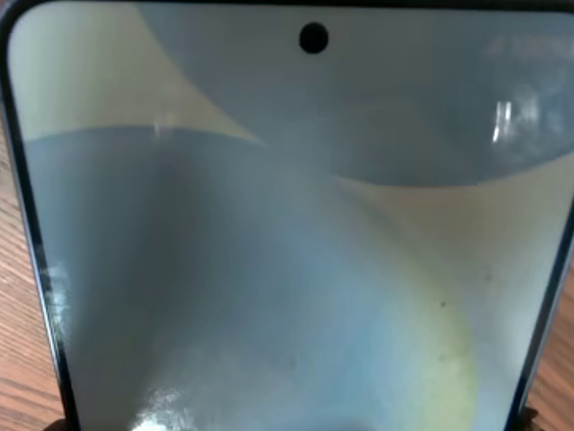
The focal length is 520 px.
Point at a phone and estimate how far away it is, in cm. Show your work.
Location: (306, 268)
Endpoints: (34, 267), (566, 267)
Span in the image = 566 - 34 = 532 px
True span ≈ 7.5 cm
Depth = focal length · true span / span in the image = 520 · 7.5 / 532 = 7.3 cm
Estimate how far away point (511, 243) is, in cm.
7.1
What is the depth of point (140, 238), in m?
0.07
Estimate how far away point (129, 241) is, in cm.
7.0
